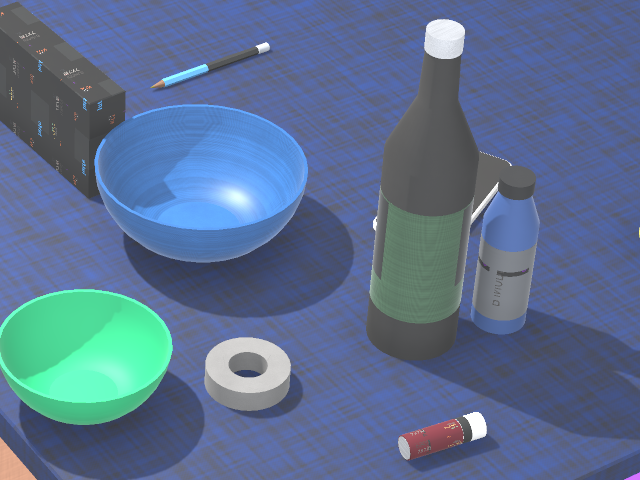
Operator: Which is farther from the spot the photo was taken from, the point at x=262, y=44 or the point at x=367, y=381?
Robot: the point at x=262, y=44
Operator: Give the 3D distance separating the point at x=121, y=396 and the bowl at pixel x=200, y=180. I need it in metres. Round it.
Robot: Looks like 0.3 m.
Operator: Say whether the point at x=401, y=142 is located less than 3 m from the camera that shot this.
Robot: yep
